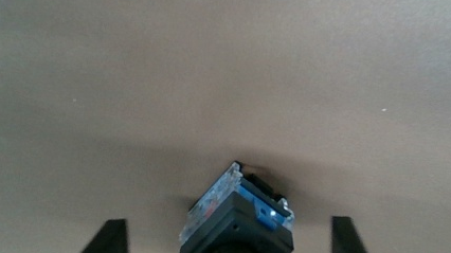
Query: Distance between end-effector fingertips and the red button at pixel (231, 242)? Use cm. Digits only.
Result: 2.3
